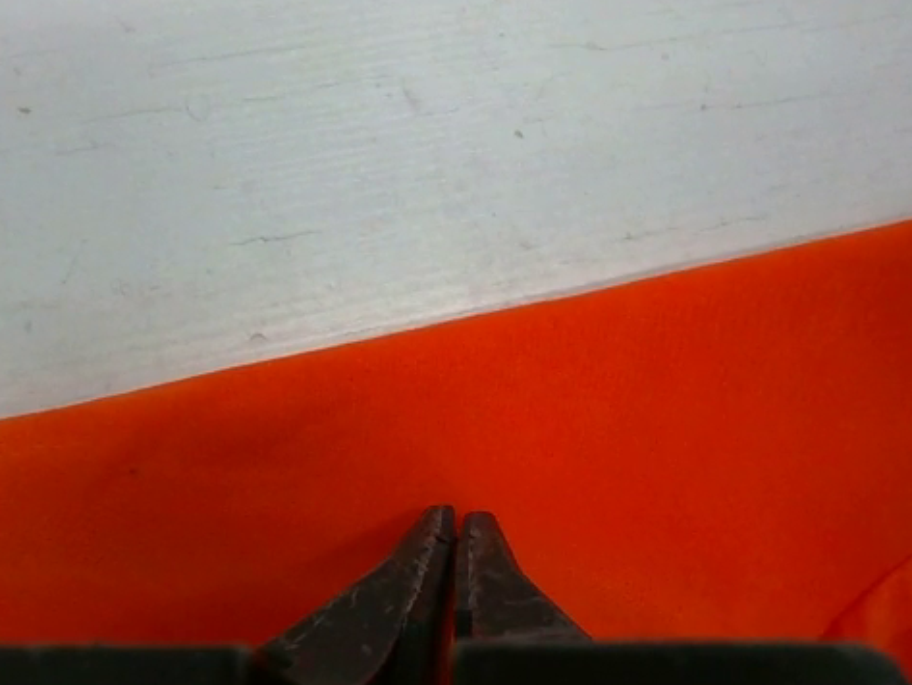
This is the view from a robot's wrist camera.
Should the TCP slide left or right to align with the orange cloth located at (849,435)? Right
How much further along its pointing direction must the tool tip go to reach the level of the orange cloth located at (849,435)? Approximately 0.041 meters
